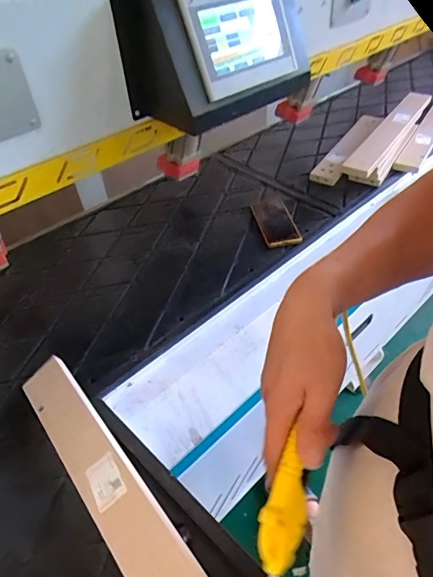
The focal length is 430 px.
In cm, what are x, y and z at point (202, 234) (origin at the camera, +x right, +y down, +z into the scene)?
(-2.9, -12.0, 97.5)

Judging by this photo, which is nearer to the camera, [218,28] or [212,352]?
[218,28]

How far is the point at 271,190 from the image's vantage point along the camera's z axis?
1.093 meters

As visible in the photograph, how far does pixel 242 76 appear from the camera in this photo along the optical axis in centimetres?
68.8

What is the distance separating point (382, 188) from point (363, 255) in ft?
2.500

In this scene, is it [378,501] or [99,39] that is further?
[99,39]

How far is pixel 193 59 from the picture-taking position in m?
0.651

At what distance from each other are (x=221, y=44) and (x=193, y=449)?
26.54 inches

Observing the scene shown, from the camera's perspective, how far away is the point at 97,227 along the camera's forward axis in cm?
100.9

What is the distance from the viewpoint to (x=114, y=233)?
38.69 inches

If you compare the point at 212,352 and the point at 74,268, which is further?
the point at 74,268

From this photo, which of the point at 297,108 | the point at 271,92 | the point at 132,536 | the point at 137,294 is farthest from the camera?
the point at 297,108

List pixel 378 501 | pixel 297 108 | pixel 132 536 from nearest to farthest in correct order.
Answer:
pixel 378 501, pixel 132 536, pixel 297 108

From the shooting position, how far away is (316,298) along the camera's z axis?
1.174ft

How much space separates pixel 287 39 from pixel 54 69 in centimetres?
37.4

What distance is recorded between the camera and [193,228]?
39.11 inches

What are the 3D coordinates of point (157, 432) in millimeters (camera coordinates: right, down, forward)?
(-96, 235, 713)

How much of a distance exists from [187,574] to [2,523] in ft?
0.853

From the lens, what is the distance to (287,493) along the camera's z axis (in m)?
0.327

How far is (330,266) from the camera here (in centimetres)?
38.3

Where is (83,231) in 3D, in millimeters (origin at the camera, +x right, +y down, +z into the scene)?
(-298, -127, 998)

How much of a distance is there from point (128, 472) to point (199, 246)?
0.525m

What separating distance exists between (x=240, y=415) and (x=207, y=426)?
9.3 centimetres
